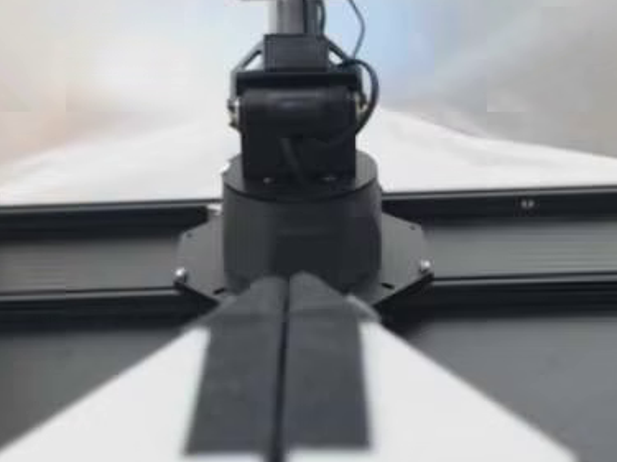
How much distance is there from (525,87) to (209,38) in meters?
0.297

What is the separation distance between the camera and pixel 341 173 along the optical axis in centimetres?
78.4

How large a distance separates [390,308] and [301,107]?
0.576ft

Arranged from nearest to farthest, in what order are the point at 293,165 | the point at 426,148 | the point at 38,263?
the point at 293,165 → the point at 38,263 → the point at 426,148

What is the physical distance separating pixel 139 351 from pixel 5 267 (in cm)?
20.1

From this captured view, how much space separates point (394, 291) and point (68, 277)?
283 mm

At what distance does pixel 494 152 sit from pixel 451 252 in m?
0.152

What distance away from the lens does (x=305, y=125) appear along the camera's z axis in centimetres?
73.4

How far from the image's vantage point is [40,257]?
36.19 inches

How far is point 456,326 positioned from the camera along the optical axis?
797 mm

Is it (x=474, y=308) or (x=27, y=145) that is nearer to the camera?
(x=474, y=308)

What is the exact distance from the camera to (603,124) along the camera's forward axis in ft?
3.318

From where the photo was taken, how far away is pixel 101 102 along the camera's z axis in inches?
38.30

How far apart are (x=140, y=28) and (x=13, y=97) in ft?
0.435

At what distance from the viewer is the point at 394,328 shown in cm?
79.4

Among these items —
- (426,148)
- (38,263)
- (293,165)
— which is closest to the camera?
(293,165)

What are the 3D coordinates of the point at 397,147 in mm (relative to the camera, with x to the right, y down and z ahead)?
(86, -81, 1028)

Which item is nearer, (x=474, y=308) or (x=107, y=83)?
(x=474, y=308)

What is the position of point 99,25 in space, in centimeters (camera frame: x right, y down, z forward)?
(-18.6, -18.3, 94.2)

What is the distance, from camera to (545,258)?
0.904 m

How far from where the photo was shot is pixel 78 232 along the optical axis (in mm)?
968

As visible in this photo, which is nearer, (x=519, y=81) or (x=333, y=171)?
(x=333, y=171)

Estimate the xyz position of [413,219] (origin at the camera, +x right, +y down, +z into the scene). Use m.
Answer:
(0.098, -0.010, 0.989)
